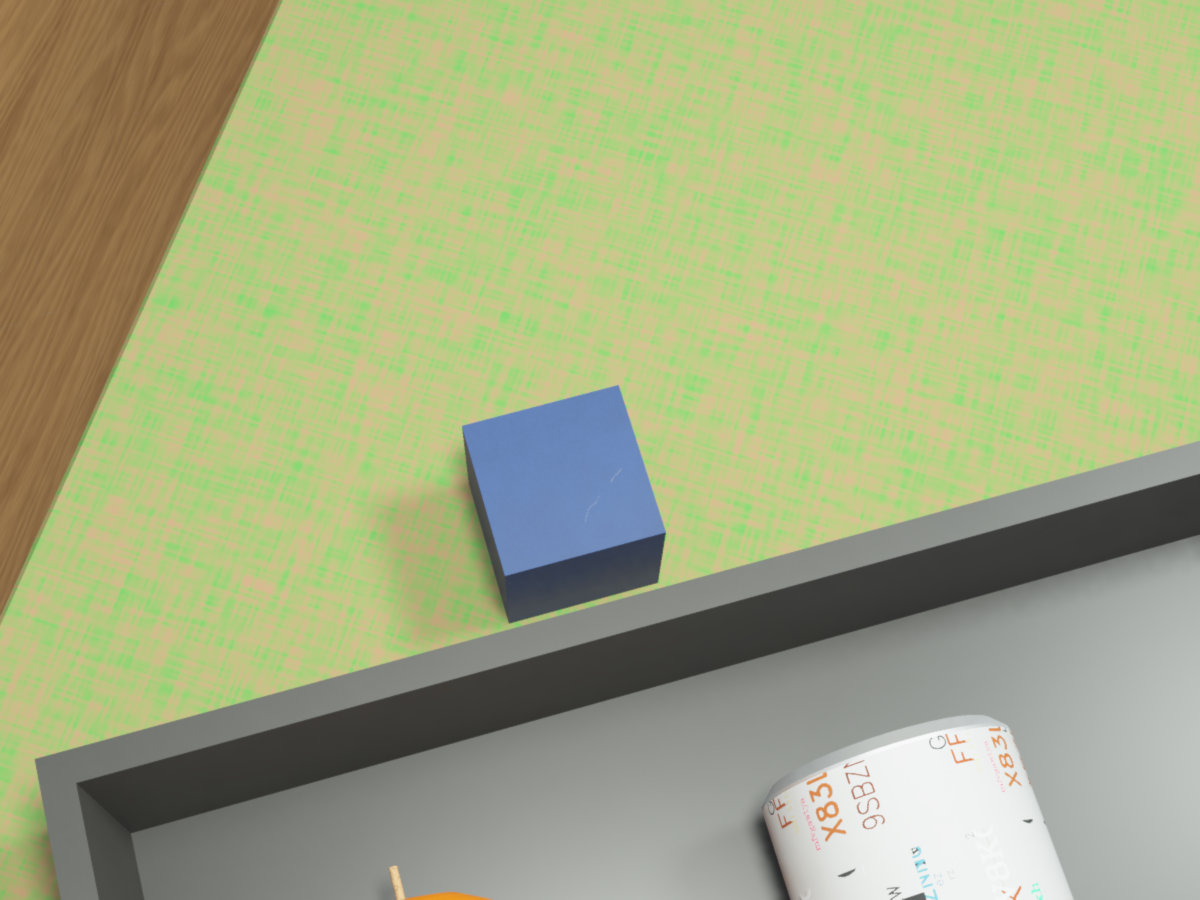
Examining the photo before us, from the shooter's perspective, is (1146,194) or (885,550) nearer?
(885,550)

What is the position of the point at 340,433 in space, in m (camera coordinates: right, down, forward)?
(-0.084, -0.005, 0.638)

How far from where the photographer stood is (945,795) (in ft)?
1.711

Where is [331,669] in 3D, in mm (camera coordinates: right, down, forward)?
(-83, 68, 609)

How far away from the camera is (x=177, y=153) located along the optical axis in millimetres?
1362

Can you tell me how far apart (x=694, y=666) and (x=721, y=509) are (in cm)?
5.9

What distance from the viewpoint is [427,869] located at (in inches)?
23.01

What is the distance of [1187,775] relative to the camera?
0.600 m

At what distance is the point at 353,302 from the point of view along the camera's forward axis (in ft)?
2.151

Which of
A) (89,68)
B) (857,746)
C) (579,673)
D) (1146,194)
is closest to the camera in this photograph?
(857,746)

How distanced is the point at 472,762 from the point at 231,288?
18.2 centimetres

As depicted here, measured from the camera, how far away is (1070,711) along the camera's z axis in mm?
606

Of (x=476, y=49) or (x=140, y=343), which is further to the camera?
(x=476, y=49)

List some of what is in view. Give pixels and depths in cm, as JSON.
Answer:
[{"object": "block", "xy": [564, 503], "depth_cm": 57.9}]

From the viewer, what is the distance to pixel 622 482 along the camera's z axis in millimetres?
582

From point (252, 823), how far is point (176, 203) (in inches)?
32.69

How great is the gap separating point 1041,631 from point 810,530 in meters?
0.079

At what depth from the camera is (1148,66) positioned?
2.283 feet
